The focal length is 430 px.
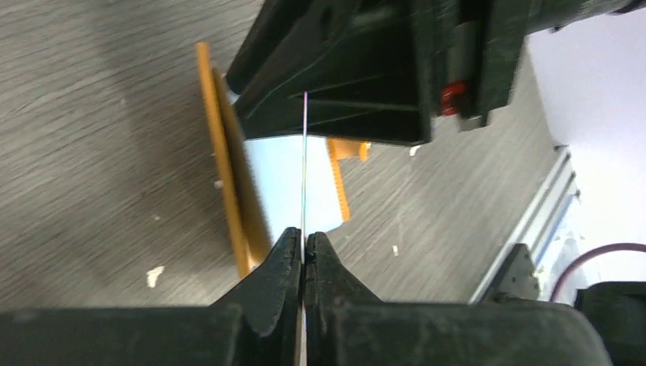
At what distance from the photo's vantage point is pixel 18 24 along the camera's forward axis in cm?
16.8

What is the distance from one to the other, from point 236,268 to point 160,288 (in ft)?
0.14

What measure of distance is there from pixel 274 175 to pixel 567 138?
513mm

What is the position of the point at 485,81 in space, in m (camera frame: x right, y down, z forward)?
(0.047, -0.029, 0.125)

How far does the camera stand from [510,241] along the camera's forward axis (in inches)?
18.37

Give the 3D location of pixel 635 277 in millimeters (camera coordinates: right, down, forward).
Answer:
(454, 137, 633)

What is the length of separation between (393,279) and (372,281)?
2.5 centimetres

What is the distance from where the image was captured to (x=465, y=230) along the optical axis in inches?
15.80

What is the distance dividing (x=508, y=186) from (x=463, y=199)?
10.0cm

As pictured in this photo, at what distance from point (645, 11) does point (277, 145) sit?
469 millimetres

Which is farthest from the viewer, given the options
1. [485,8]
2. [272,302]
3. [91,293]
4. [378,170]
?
[378,170]

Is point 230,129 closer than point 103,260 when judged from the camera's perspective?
No

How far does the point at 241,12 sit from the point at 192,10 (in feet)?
0.10

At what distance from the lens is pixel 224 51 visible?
0.23 metres

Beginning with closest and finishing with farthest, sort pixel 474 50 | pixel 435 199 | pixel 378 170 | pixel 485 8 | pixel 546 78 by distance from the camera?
pixel 485 8, pixel 474 50, pixel 378 170, pixel 435 199, pixel 546 78

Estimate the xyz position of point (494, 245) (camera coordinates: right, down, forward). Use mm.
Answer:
(173, 63, 439)

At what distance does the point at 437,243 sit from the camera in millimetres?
368

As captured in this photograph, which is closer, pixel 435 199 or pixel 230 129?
pixel 230 129

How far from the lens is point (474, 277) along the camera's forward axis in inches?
16.04

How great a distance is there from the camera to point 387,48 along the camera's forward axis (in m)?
0.13

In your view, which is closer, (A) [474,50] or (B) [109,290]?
(A) [474,50]

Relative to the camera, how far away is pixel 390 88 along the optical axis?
0.480 ft

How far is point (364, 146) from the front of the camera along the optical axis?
0.27m
